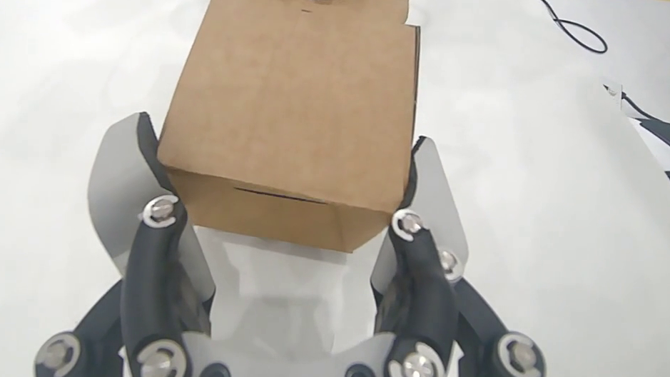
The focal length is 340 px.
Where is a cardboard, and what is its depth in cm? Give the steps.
Pixel: (286, 135)
Edges: (178, 83), (412, 130)
Size in the image = sqrt((412 - 178)^2 + (130 - 83)^2) = 239 px
Real size: about 8.1 cm
Distance from the camera = focal length * real size / size in the image = 340 * 8.1 / 239 = 11.5 cm
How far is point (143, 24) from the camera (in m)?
0.27
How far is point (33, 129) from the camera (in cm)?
20.4
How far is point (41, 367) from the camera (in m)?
0.07
